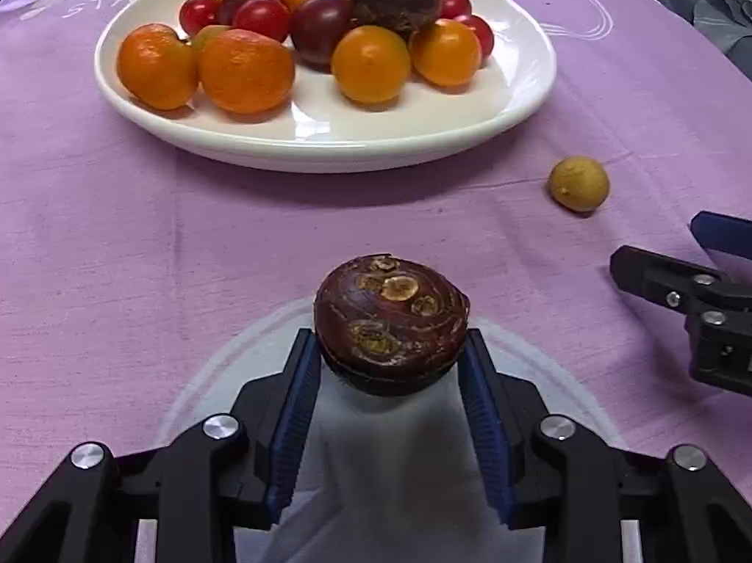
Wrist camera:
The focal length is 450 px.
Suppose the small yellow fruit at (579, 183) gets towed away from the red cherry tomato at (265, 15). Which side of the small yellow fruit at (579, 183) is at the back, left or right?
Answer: Left.
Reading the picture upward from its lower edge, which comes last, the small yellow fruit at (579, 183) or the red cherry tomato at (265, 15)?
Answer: The red cherry tomato.
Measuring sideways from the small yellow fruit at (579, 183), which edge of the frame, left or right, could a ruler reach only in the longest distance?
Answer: Left.
